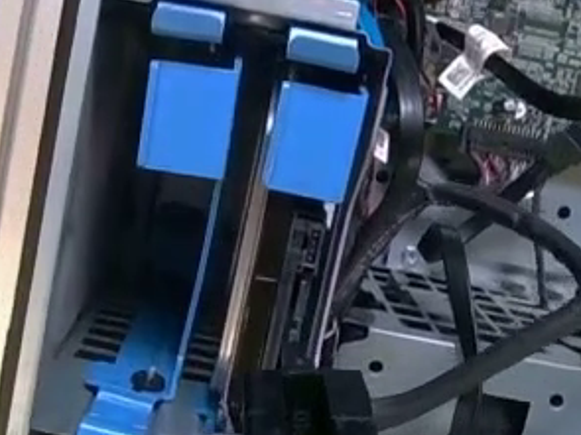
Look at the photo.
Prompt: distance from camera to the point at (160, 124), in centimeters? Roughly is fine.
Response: Somewhere near 18 cm.

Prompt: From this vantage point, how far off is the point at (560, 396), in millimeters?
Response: Looks like 267 mm.

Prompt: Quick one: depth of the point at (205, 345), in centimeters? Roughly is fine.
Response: The point at (205, 345) sits about 24 cm away.

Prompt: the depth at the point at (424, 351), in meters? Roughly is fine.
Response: I'd say 0.26 m.

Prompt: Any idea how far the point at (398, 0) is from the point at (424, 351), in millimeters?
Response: I'd say 112 mm.

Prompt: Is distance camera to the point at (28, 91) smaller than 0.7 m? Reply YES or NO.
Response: YES

